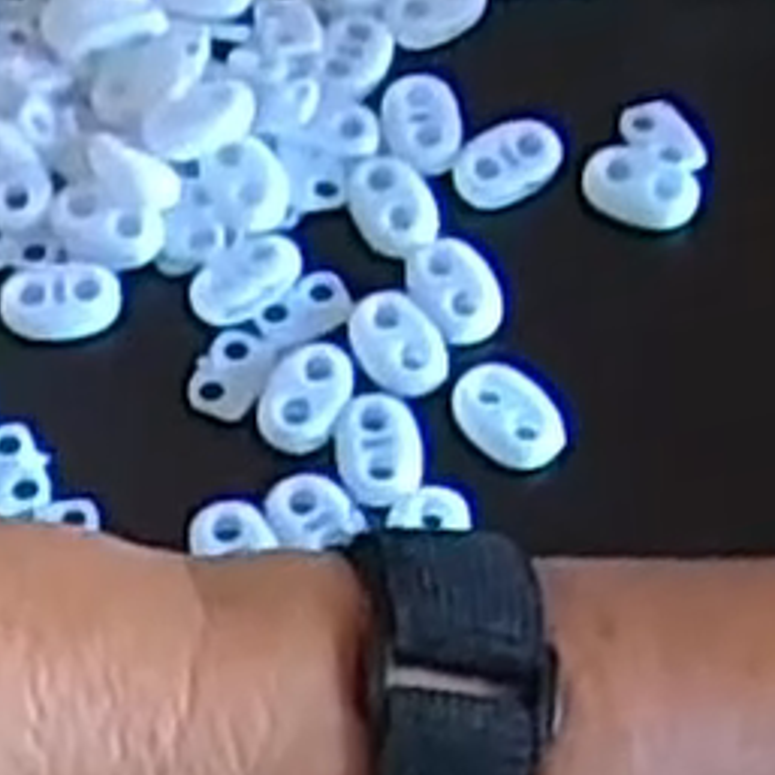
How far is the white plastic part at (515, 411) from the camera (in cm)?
37.9
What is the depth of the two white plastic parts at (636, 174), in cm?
40.4
